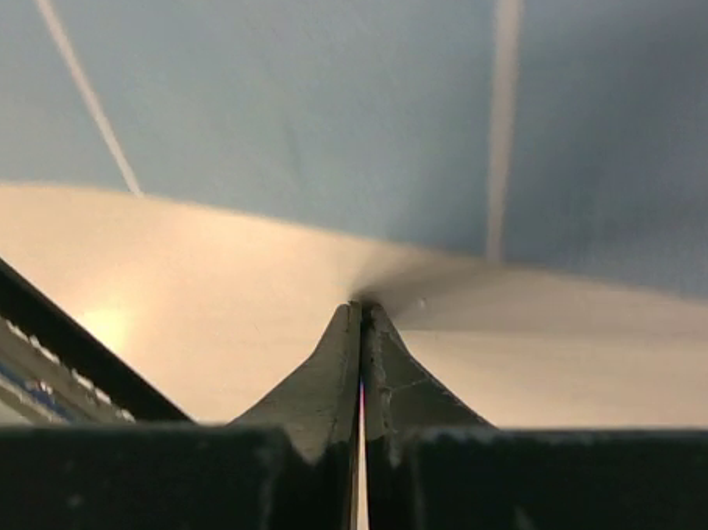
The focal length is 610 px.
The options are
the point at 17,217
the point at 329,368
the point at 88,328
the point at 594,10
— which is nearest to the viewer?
the point at 594,10

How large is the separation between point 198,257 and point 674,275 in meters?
0.109

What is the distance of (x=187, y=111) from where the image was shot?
0.115 meters

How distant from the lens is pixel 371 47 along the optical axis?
8.9cm

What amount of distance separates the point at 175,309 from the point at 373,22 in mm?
125

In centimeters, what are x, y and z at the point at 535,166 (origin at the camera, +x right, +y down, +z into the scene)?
(2.9, -1.6, 9.5)

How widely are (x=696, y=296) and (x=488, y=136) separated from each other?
0.047 metres

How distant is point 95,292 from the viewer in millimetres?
200

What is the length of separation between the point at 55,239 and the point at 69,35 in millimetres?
86

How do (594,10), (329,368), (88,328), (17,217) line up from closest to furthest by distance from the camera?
(594,10), (329,368), (17,217), (88,328)

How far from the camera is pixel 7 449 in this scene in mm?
34

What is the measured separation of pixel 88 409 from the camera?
0.309 metres

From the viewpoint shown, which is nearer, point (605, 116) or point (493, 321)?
point (605, 116)

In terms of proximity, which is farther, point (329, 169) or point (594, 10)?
point (329, 169)

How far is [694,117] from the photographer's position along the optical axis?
0.079 metres

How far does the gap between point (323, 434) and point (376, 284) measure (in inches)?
2.54

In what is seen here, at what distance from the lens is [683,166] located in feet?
0.278

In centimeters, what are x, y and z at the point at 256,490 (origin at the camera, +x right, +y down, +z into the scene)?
(-0.5, 1.2, 3.3)

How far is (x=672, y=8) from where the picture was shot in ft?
0.228

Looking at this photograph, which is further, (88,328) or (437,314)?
(88,328)

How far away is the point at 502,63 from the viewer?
0.083m

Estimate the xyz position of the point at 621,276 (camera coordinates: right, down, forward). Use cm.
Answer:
(4.7, 0.2, 10.6)
